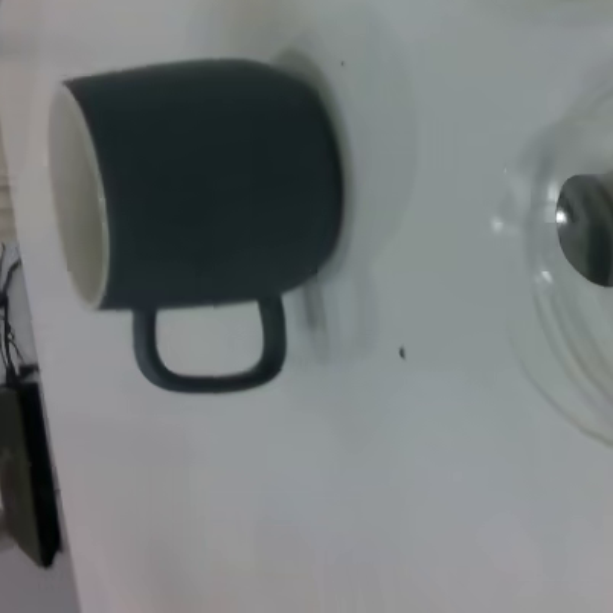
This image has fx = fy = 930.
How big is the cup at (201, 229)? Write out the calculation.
Actual span ≈ 12.0 cm
Edge pixels: (183, 63), (220, 391)
Span in the image = √((220 − 183)² + (391 − 63)²) = 330 px
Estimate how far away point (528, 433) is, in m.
0.269
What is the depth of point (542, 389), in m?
0.260
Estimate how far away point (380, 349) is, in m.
0.333
